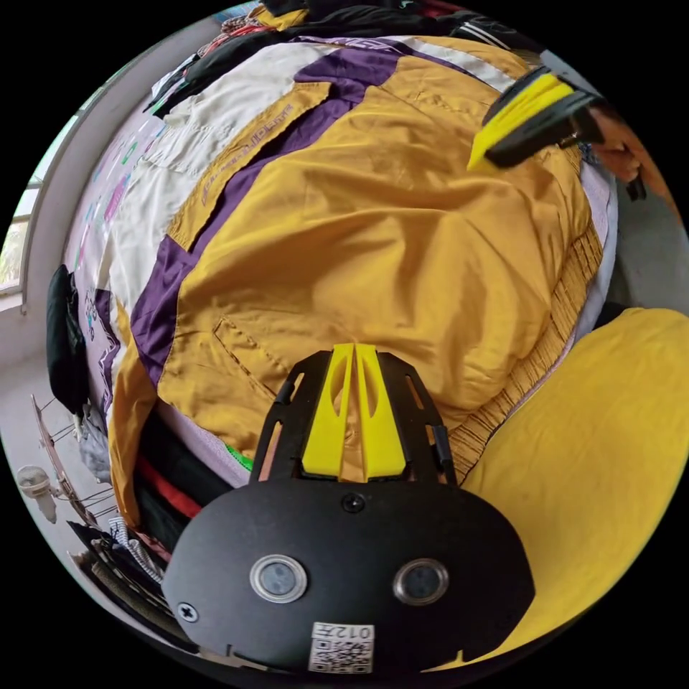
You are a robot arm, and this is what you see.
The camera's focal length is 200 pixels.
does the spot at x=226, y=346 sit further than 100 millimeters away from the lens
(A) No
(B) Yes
B
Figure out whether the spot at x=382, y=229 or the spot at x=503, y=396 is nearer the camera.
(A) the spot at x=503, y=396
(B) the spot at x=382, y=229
B
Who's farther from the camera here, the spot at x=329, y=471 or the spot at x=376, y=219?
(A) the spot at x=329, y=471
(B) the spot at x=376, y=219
B
